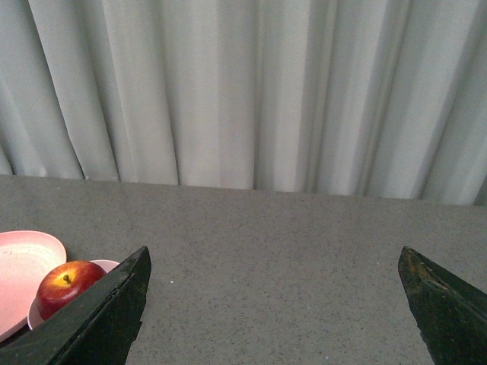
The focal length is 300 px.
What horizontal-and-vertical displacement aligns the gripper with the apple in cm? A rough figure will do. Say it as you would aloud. left by twenty-two centimetres, down by twenty centimetres
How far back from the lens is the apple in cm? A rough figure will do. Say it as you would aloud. thirty-five centimetres
